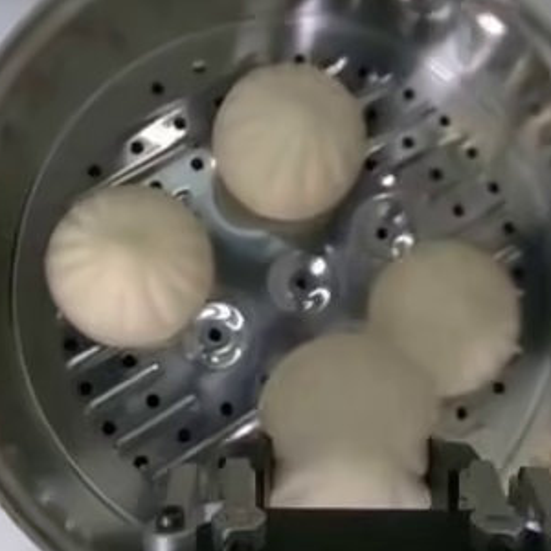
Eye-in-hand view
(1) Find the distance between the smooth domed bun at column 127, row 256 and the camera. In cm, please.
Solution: 26.0 cm.
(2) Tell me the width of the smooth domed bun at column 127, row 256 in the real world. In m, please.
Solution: 0.070 m.
